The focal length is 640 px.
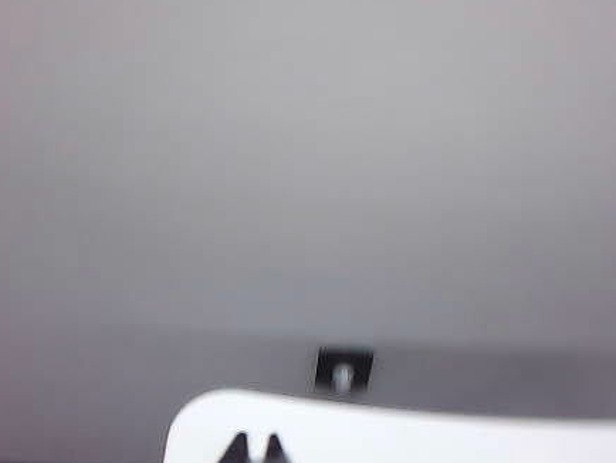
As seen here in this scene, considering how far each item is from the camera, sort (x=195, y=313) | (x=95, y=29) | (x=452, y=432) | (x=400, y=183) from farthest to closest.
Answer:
(x=195, y=313) → (x=400, y=183) → (x=95, y=29) → (x=452, y=432)

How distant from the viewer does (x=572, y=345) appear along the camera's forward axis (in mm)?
1015

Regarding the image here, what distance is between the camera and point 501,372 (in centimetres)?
104.9

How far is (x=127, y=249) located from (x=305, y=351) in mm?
322

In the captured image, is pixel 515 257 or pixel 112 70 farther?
pixel 515 257

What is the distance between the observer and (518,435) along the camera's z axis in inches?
22.75

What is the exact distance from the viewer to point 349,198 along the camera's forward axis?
0.850 m

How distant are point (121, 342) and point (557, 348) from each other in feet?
2.224

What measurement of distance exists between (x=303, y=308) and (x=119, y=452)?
1.584 ft

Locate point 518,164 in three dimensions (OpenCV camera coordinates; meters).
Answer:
(0.270, -0.086, 0.819)

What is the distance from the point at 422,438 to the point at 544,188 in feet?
1.374

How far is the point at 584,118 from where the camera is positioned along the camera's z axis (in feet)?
2.567

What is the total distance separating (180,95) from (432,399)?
654mm

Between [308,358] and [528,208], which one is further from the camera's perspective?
[308,358]

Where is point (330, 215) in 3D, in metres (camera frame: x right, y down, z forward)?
(0.030, -0.022, 0.865)

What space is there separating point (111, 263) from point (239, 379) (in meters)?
0.296

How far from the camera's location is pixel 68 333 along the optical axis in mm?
995

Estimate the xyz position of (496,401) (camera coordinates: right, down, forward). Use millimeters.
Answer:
(314, 282, 1088)

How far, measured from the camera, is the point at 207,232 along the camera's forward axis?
0.882 metres

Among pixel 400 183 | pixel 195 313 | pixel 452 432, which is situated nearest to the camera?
pixel 452 432

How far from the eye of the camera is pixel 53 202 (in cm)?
85.4

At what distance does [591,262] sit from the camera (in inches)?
36.04

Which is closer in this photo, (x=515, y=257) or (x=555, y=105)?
(x=555, y=105)
